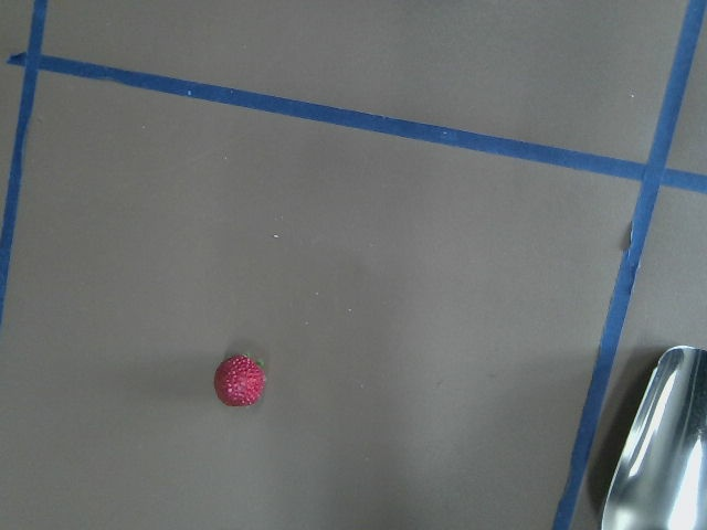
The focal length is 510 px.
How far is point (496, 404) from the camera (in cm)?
31.6
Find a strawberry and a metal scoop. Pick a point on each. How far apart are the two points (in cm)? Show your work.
Strawberry: at (241, 381), depth ≈ 31.1 cm
Metal scoop: at (657, 442), depth ≈ 29.2 cm
Offset across the image ≈ 24.5 cm
Depth offset = 31.1 − 29.2 = 1.9 cm
Distance = √(offset across the image² + depth offset²) = √(24.5² + 1.9²) = 24.6 cm
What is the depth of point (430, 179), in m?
0.311
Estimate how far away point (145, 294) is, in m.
0.340
